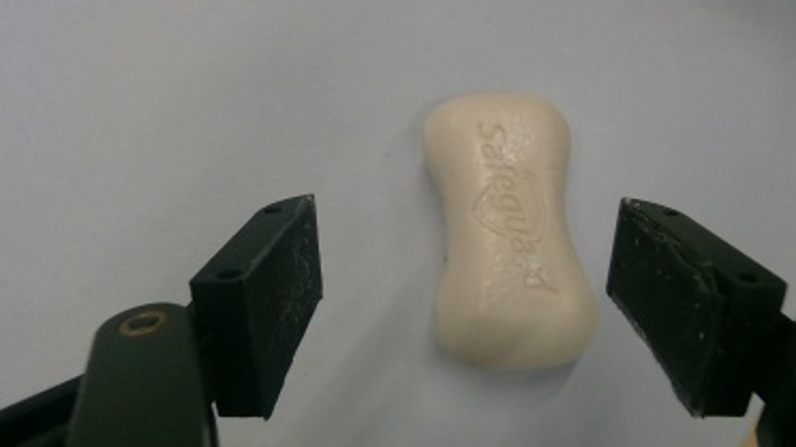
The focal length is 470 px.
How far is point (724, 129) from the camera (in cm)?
19.2
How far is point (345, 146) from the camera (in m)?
0.180
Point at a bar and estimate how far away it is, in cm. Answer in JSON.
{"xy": [508, 232], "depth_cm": 14.1}
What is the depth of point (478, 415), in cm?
15.6
